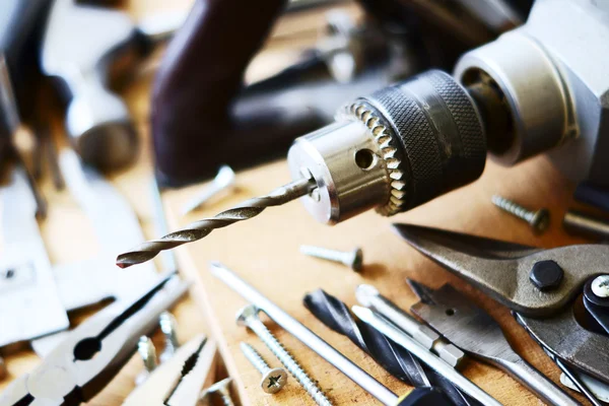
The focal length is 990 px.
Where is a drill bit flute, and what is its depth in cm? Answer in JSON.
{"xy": [216, 222], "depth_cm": 31.9}
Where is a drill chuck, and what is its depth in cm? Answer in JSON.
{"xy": [392, 149], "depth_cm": 32.6}
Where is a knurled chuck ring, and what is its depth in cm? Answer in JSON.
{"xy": [384, 151], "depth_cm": 32.7}
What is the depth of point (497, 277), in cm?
33.1
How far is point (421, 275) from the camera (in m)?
0.36
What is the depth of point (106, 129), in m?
0.41
